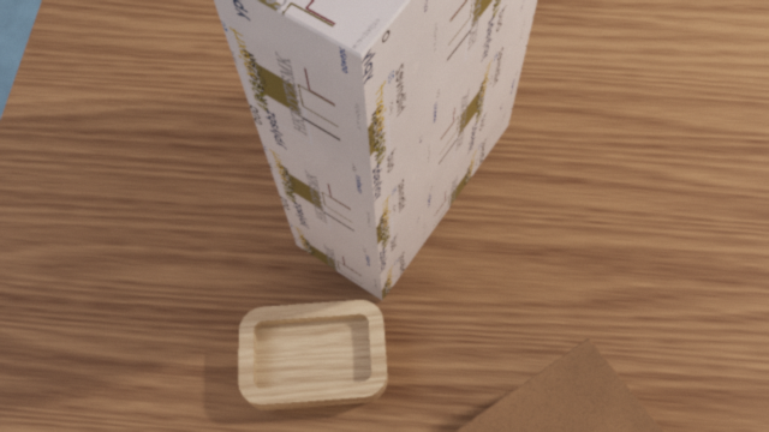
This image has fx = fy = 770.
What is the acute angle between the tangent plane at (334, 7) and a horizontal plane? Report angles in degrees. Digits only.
0
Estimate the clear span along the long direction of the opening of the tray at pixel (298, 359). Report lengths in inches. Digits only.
2.5
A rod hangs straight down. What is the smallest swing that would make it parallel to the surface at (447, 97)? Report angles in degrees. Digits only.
0
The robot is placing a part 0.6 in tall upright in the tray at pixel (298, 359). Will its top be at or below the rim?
Nope
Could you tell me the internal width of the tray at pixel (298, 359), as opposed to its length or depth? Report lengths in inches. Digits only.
1.5
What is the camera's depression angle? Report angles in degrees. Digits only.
65
